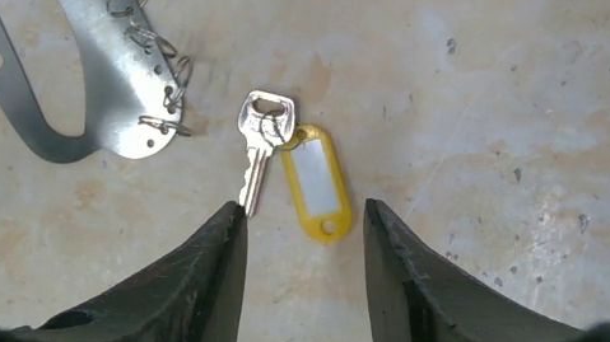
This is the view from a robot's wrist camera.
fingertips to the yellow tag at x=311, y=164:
7.8 cm.
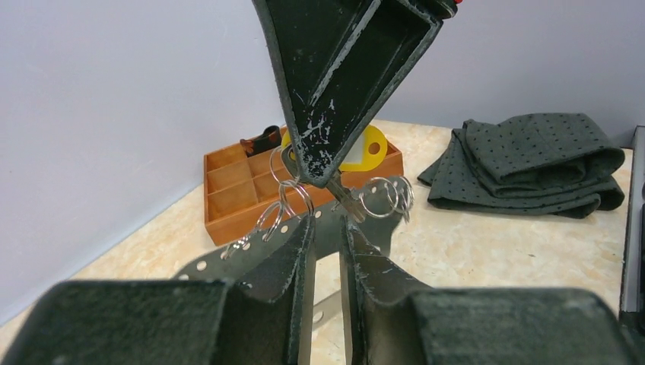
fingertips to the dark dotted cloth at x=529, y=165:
42.3 cm.
